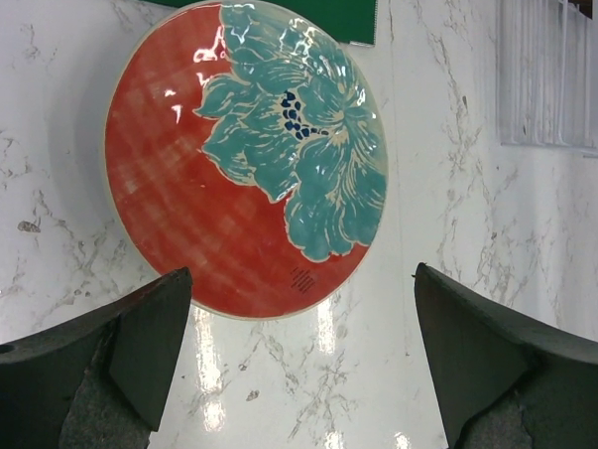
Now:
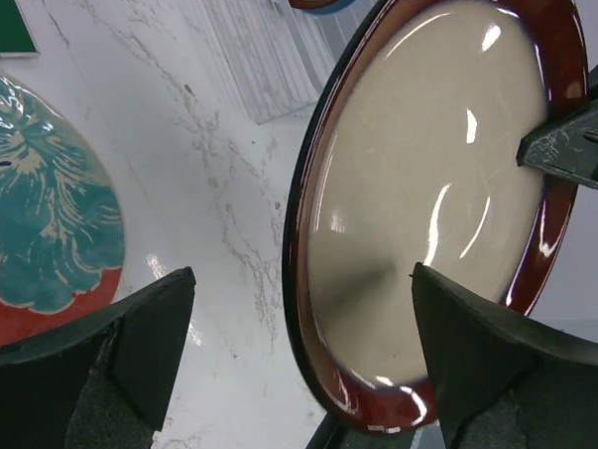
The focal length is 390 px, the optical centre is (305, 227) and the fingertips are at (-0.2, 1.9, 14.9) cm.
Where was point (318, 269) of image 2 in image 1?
out of view
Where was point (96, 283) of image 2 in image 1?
[347, 251]
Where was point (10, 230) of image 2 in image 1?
[309, 186]
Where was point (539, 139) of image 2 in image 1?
out of view
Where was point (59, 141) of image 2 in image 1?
[365, 126]
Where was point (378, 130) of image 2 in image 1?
out of view
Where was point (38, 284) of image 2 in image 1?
[311, 235]
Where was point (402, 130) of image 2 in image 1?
out of view
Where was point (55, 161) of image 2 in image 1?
[355, 141]
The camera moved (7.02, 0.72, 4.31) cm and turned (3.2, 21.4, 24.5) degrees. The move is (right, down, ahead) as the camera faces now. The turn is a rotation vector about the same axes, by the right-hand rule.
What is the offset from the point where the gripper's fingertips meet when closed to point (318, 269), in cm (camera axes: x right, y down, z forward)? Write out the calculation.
In image 1: out of view, so can't triangulate
Depth ≈ 13.4 cm
Right of the camera = (x - centre x) · depth / focal length = (318 - 305) · 13.4 / 390 = 0.4 cm
Down from the camera = (y - centre y) · depth / focal length = (269 - 227) · 13.4 / 390 = 1.4 cm
From the fingertips = (right, down, depth) - fingertips = (0.4, 1.4, 13.4) - (-0.2, 1.9, 14.9) = (0.6, -0.5, -1.5) cm
Would the fingertips close on that exact spot? maybe
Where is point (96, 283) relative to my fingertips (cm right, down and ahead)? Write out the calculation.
In image 1: (347, 251)
Lens distortion: small
With the camera's turn undone = (347, 251) rotated by (-3.2, -21.4, -24.5) degrees = (214, 285)
Disparity in x = 214 - 96 = 118 px
Pixels from centre = 214 - 305 = -91 px
Depth = (focal length · move right - pixels from centre · move ahead) / disparity = (390 · 7.02 - (-91) · 4.31) / 118 = (2737.8 - (-392.21)) / 118 = 3130.01 / 118 = 26.5 cm
Right of the camera = (x - centre x) · depth / focal length = (96 - 305) · 26.5 / 390 = -14.2 cm
Down from the camera = (y - centre y) · depth / focal length = (283 - 227) · 26.5 / 390 = 3.8 cm
From the fingertips = (right, down, depth) - fingertips = (-14.2, 3.8, 26.5) - (-0.2, 1.9, 14.9) = (-14.0, 1.9, 11.6) cm
Would the fingertips close on that exact spot? no
